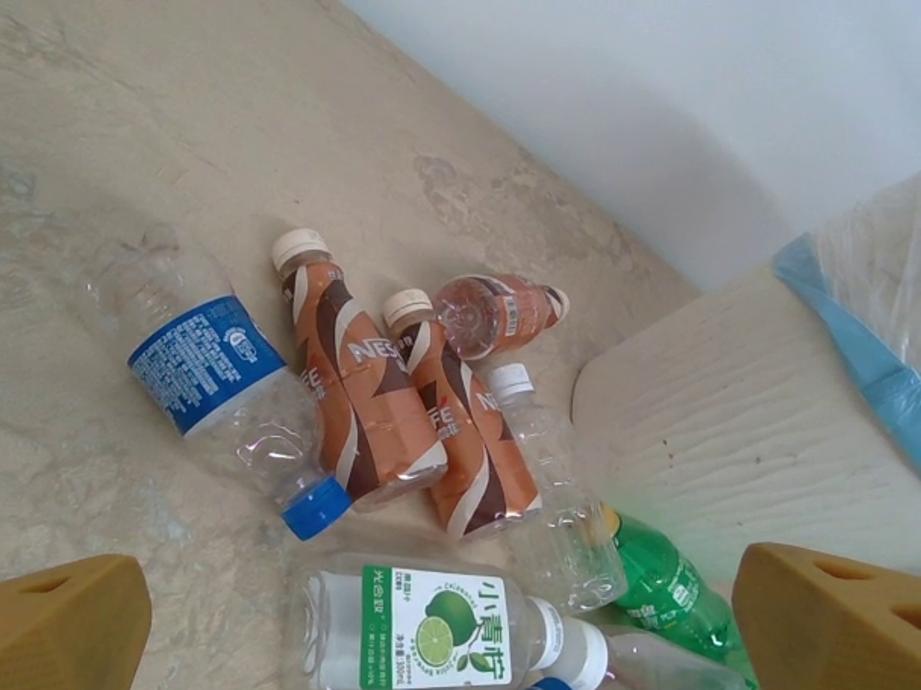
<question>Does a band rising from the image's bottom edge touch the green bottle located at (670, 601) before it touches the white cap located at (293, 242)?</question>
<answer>yes</answer>
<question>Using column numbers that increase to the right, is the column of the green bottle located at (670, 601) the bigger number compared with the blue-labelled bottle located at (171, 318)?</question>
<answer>yes</answer>
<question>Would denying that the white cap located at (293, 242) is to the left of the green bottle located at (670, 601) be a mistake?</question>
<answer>yes</answer>
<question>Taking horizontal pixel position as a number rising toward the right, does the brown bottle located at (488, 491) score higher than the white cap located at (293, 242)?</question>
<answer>yes</answer>
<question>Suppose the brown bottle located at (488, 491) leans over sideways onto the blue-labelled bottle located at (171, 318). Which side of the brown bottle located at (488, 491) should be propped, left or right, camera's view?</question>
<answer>left</answer>
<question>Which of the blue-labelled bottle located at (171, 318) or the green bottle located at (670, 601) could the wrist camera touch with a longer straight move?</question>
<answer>the green bottle</answer>
